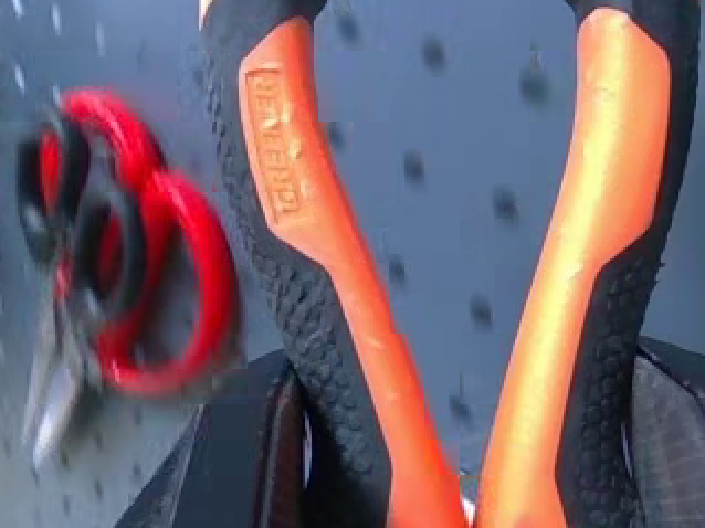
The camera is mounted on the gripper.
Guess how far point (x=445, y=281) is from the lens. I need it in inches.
Roughly 7.1 inches.
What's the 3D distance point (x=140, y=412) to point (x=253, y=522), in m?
Roughly 0.224 meters.
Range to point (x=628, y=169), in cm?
Roughly 8.6 centimeters.
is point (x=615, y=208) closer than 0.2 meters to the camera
Yes.
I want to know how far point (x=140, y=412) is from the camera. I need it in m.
Roughly 0.281 meters.
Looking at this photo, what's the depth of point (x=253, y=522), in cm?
Roughly 6.6 centimeters.
